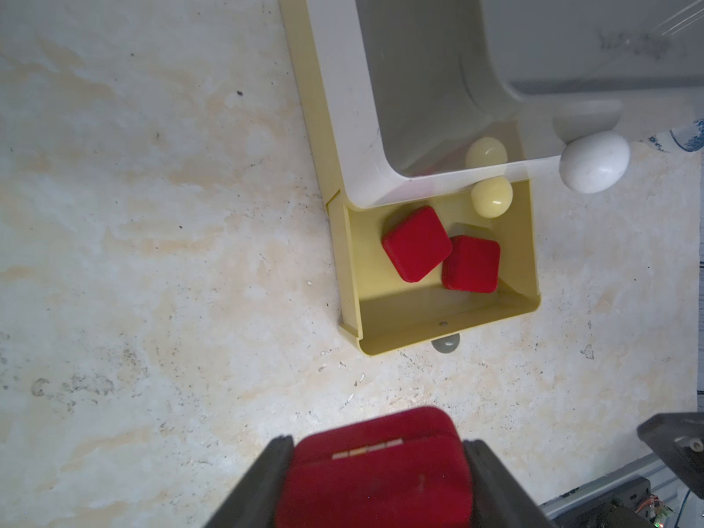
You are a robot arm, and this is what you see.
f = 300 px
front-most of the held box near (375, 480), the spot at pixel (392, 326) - The held box near (375, 480)
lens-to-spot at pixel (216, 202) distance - 25.7cm
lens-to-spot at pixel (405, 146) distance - 12.5cm
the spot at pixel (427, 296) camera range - 31.3cm
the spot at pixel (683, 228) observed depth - 47.0cm
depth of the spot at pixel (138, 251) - 24.0cm
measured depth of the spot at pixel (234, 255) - 26.0cm
